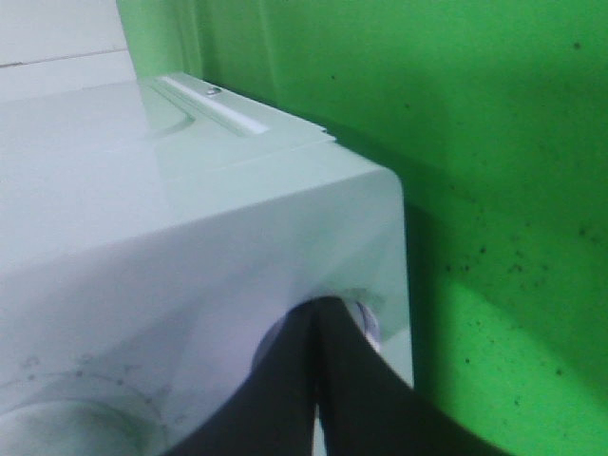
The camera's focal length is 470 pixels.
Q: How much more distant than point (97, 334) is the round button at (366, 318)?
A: approx. 2.9 cm
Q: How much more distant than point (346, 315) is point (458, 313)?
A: approx. 2.9 cm
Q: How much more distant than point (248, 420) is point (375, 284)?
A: approx. 5.4 cm
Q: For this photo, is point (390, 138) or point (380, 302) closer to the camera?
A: point (380, 302)
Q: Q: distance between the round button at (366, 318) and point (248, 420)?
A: approx. 5.9 cm
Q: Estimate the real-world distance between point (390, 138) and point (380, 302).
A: approx. 5.0 cm
